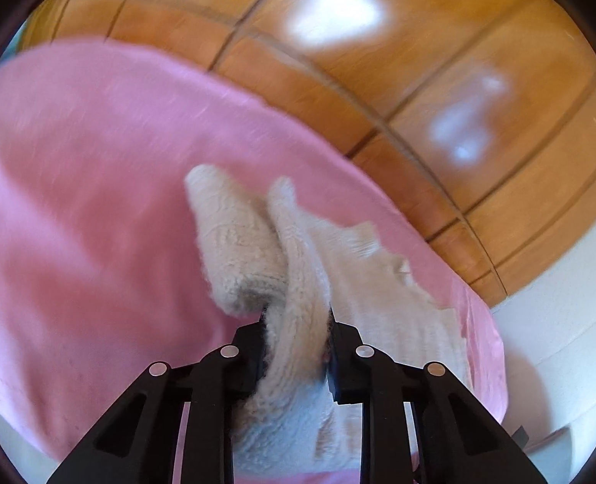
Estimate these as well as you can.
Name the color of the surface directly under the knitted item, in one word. Pink
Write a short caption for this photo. Gripper holding cream knitted fabric
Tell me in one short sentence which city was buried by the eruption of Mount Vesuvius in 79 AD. The Roman city of Pompeii was buried by the eruption.
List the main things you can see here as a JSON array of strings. ["cream knitted fabric", "pink cloth", "black gripper", "brown glossy tiles"]
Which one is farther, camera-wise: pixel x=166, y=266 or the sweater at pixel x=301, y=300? Pixel x=166, y=266.
